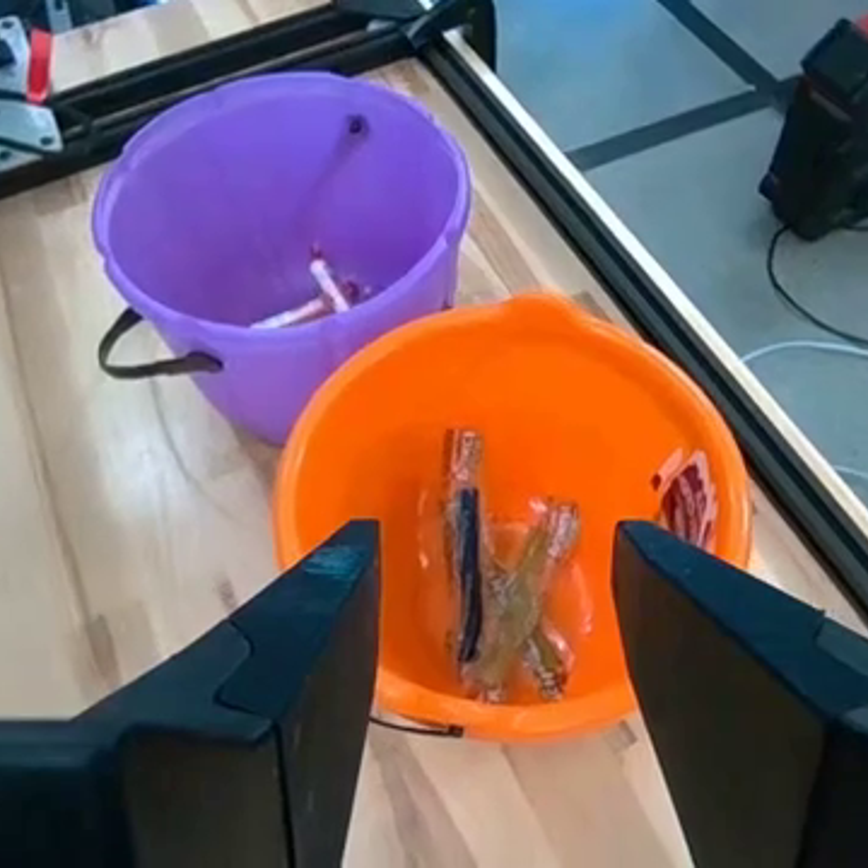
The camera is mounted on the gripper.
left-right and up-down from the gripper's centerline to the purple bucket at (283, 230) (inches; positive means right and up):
-4, 0
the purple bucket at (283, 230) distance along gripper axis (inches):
15
